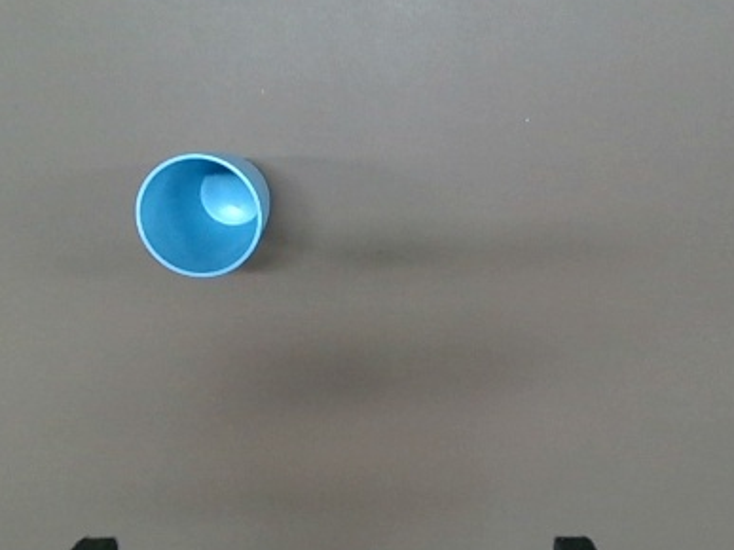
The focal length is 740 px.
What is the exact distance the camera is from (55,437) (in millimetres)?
626

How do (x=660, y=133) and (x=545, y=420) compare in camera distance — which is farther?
(x=545, y=420)

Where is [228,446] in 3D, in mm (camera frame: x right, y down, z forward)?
(-117, 145, 625)

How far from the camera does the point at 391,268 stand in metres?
0.576

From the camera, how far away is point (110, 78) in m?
0.539

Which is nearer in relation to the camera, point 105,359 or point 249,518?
point 105,359

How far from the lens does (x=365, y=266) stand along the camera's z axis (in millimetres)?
576

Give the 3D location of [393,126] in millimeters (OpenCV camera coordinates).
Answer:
(20, -110, 544)

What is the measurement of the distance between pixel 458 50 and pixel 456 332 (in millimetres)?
218

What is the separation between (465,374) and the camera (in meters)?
0.601

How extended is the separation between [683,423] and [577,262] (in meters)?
0.173

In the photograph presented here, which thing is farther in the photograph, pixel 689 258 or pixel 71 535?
pixel 71 535

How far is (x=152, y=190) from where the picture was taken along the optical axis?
0.479 metres

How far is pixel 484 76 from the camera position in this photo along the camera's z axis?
532 mm

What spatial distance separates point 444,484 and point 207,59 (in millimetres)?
394

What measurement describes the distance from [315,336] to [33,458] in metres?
0.269

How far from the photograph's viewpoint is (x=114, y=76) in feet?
1.767

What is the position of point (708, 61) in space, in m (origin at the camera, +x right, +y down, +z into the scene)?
(0.248, -0.155, 0.524)

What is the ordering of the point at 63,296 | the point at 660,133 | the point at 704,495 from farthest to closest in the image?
the point at 704,495 > the point at 63,296 > the point at 660,133

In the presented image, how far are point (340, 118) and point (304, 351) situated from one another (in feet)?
0.619

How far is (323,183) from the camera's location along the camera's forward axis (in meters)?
0.558

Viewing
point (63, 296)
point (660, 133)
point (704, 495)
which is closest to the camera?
point (660, 133)

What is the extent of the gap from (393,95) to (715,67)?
0.235 meters
